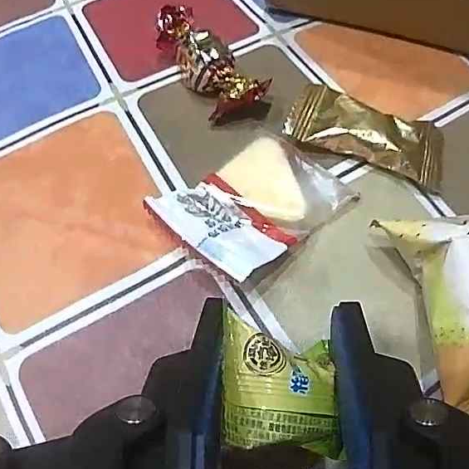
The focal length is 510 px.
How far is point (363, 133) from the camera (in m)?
0.174
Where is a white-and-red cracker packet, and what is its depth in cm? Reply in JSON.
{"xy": [253, 203], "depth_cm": 15.6}
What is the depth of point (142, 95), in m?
0.192
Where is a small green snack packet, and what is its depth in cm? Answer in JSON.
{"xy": [276, 389], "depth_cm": 9.8}
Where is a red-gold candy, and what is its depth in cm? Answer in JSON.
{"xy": [208, 61], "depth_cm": 18.1}
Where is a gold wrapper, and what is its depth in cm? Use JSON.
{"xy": [365, 138], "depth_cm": 17.3}
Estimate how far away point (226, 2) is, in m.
0.232
